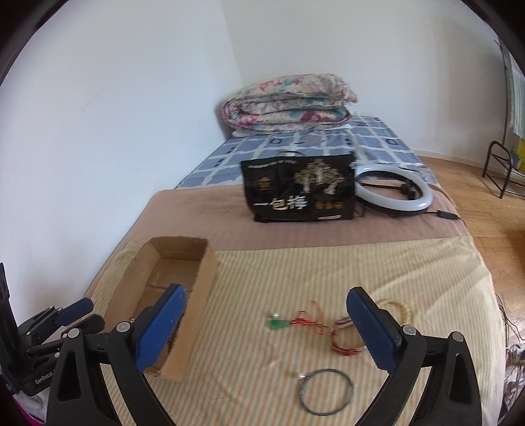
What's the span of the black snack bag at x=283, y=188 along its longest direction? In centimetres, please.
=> 22.8 cm end to end.
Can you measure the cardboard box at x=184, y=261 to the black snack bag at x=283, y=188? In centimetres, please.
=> Looks like 25.8 cm.
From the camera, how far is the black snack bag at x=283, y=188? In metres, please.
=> Somewhere near 0.408 m.
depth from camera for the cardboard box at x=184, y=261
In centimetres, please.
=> It's about 40.4 cm away.
